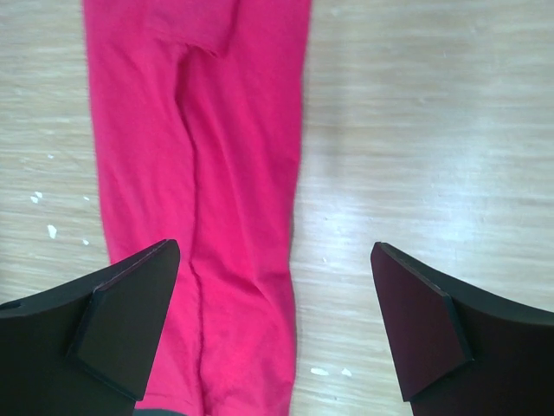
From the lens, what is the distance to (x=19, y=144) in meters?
0.375

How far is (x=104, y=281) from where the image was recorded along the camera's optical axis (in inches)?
3.70

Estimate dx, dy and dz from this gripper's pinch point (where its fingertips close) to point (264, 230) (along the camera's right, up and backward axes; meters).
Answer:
(-0.010, -0.004, -0.169)

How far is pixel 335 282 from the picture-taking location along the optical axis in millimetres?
326

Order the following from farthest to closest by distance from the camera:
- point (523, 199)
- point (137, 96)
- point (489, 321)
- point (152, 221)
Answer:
point (152, 221) → point (137, 96) → point (523, 199) → point (489, 321)

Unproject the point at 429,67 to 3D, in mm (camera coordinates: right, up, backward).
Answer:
(117, 108, -260)

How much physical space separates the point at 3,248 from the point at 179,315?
25.0 cm

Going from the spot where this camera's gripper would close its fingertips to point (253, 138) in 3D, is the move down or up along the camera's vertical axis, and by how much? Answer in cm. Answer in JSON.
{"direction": "up", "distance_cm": 7.9}

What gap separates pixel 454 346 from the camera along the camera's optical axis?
80 millimetres

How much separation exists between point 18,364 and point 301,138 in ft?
0.861

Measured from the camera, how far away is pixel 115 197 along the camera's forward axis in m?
0.349

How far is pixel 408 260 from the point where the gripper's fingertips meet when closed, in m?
0.058

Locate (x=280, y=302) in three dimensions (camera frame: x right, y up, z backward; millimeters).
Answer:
(2, -92, -329)

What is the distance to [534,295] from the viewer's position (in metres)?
0.284

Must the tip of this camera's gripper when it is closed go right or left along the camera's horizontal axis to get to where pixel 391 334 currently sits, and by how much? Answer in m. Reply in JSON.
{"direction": "right", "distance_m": 0.044}

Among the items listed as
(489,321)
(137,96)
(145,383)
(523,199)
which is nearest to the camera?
(489,321)

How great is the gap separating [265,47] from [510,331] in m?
0.272

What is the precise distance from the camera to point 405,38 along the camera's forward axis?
10.19 inches

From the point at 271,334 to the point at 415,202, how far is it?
0.642 feet

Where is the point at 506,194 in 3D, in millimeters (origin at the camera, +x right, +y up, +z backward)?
(183, 10, -269)

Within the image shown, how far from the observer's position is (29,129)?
0.367 m

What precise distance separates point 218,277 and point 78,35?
0.273 meters

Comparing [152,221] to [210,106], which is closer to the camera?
[210,106]

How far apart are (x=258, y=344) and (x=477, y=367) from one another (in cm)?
31.5

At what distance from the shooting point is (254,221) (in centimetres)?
31.8

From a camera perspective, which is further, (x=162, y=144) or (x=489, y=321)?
(x=162, y=144)

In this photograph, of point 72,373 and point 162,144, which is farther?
point 162,144
